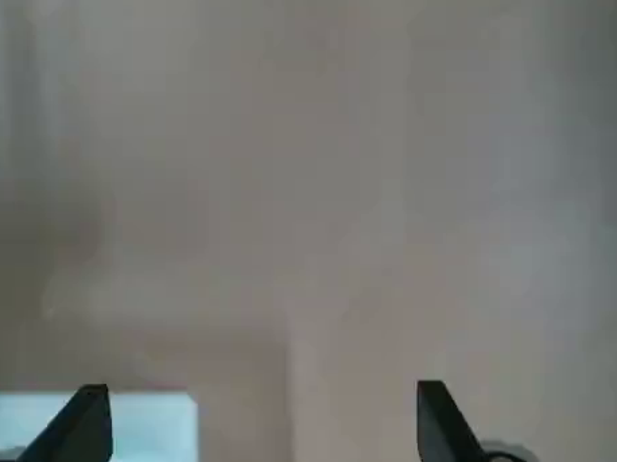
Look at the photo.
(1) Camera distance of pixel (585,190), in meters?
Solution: About 0.352 m.
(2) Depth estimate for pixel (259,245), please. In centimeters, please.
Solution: Around 35.3 cm.
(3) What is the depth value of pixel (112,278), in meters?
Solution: It's about 0.355 m away.
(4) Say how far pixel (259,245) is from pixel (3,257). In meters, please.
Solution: Around 0.175 m.
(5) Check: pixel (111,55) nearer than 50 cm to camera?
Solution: Yes.
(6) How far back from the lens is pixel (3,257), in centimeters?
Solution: 35.0 cm, roughly.
